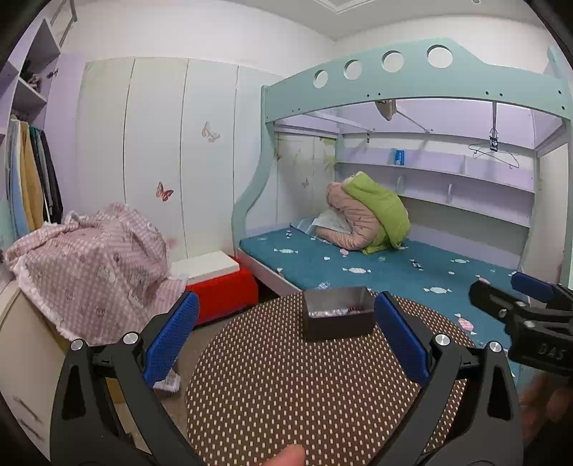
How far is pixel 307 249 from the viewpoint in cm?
155.7

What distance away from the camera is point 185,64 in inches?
42.71

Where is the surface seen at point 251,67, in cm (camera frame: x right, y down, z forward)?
(-27.8, -129.7, 138.5)

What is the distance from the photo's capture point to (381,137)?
5.776 feet

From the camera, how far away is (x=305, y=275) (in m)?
1.217

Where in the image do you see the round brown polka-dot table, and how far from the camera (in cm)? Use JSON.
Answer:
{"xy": [287, 387], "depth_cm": 28.9}

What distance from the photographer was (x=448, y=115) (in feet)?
3.936

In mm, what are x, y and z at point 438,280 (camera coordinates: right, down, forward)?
(901, 297, 1049)

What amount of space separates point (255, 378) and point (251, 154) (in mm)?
1564

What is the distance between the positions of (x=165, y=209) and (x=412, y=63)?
163.1 centimetres

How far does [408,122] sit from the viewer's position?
149.3 centimetres

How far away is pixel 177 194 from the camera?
1349mm

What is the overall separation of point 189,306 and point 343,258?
139.4cm

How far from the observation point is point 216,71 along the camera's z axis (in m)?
1.238

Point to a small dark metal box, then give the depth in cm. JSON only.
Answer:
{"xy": [338, 321], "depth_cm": 37.8}

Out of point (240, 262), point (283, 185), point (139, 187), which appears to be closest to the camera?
point (139, 187)

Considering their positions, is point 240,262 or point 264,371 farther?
point 240,262

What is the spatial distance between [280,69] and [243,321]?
6.379 feet

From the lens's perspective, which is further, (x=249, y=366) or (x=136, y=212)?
(x=136, y=212)
